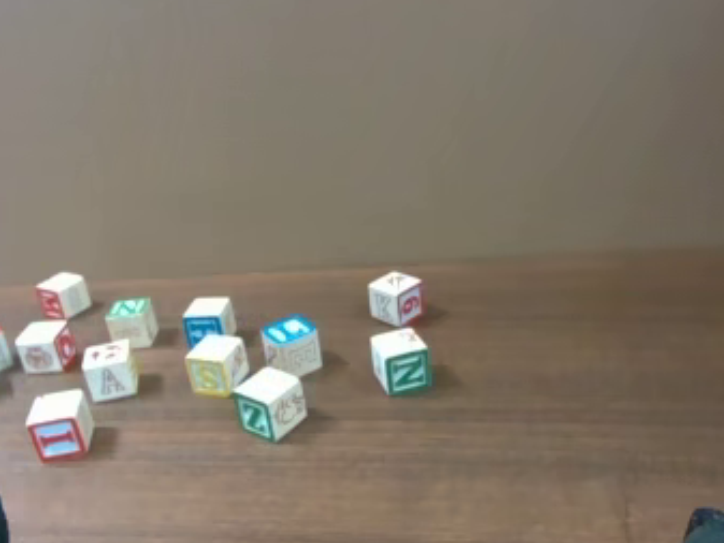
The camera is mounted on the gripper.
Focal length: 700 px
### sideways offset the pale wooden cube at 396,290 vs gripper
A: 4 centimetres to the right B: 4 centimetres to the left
A

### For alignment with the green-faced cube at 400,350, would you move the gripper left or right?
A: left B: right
B

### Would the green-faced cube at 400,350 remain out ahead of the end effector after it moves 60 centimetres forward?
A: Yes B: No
B

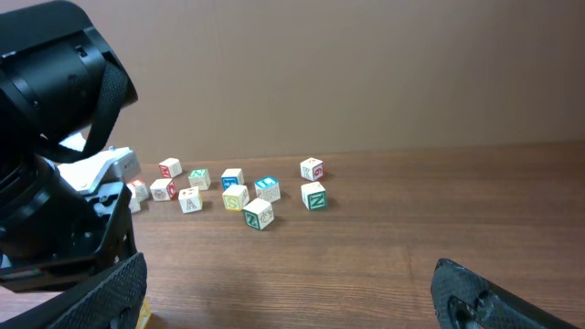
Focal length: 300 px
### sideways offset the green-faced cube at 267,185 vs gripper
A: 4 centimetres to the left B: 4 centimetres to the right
A

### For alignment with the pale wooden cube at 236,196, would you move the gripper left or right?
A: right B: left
B

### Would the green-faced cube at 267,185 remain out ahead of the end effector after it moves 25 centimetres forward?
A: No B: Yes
B

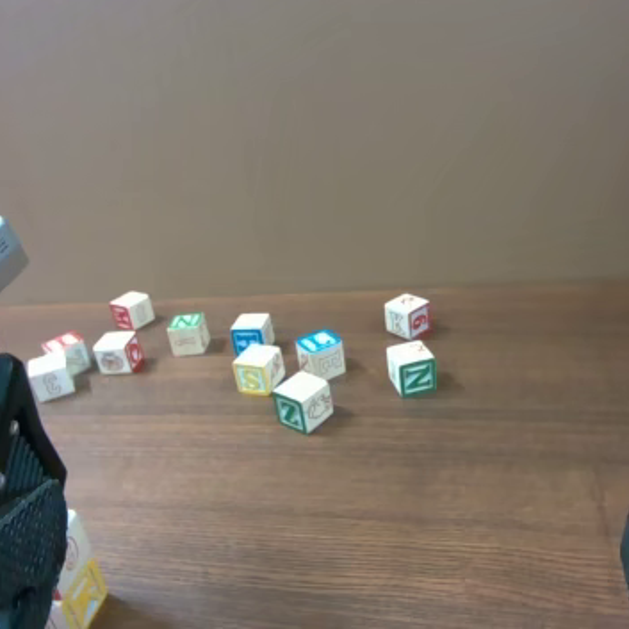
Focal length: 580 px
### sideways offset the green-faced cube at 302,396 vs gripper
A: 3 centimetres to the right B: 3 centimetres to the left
B

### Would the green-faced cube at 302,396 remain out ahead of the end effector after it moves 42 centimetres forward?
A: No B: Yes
A

